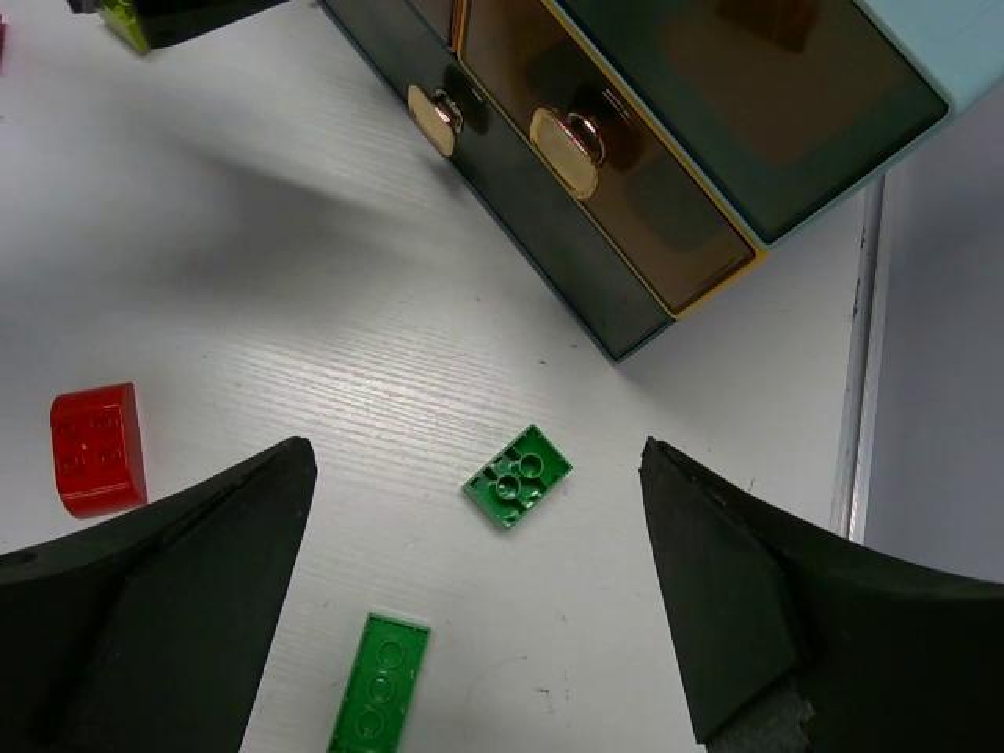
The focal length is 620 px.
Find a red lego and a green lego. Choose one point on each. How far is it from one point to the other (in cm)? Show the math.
Red lego: at (96, 422), depth ≈ 29.1 cm
Green lego: at (527, 469), depth ≈ 32.5 cm
Offset in the image plane ≈ 20.9 cm
Depth offset = 32.5 - 29.1 = 3.4 cm
Straight-line distance = sqrt(offset in the image plane^2 + depth offset^2) = sqrt(20.9^2 + 3.4^2) = 21.2 cm
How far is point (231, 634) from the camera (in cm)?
10.6
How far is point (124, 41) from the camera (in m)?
0.35
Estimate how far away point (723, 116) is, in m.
0.19
